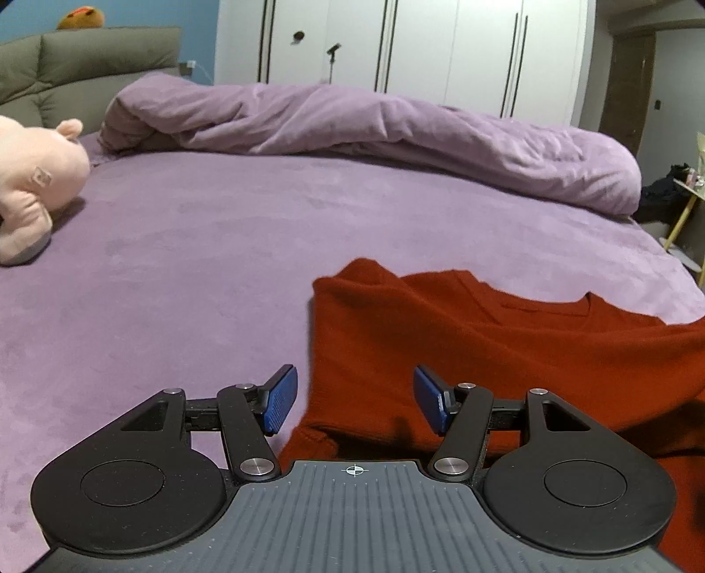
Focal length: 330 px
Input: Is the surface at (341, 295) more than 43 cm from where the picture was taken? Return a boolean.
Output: false
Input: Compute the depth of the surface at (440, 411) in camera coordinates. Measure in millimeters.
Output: about 99 mm
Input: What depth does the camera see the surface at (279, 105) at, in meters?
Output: about 0.729 m
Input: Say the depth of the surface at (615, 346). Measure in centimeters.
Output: about 22.5 cm
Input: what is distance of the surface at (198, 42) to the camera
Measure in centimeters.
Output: about 153.1 cm
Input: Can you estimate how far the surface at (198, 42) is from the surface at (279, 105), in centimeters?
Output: about 165.7 cm
